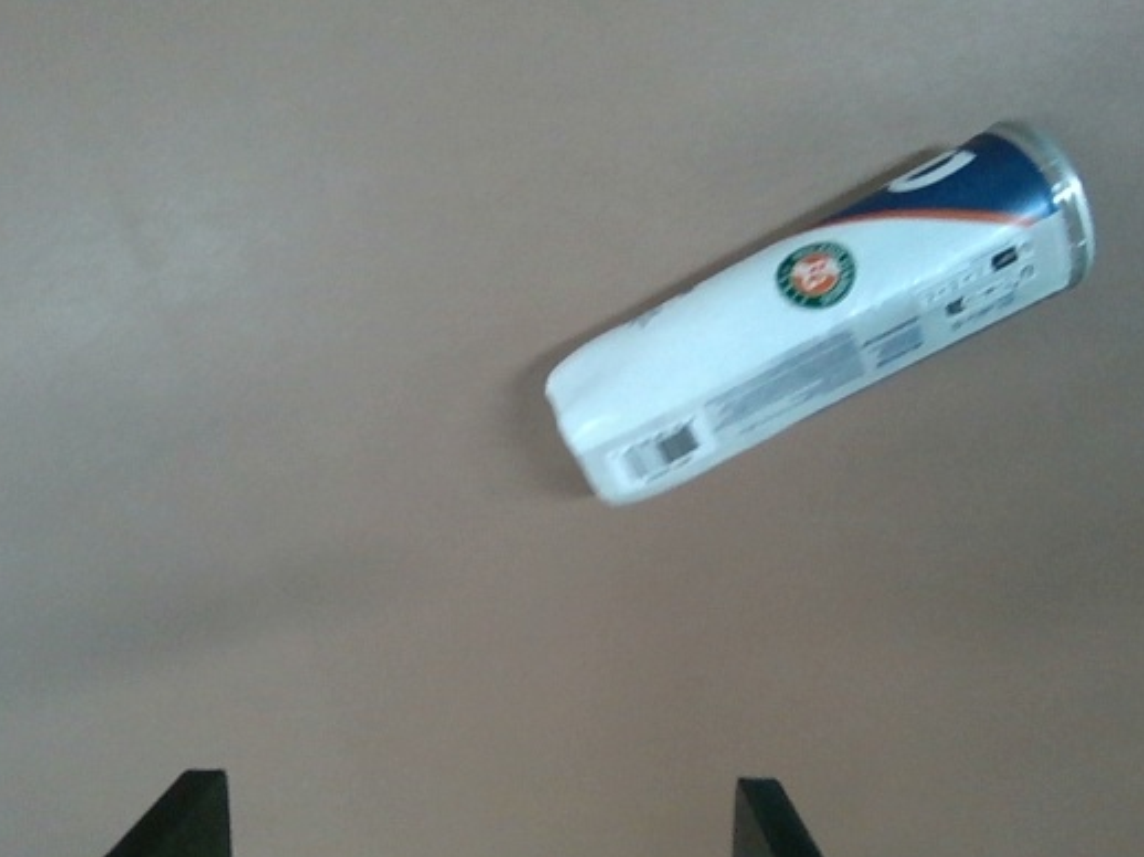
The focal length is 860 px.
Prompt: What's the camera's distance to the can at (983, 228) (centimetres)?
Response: 32.4

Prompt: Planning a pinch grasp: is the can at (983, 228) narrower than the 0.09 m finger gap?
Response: yes

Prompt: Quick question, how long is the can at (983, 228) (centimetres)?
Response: 21.8

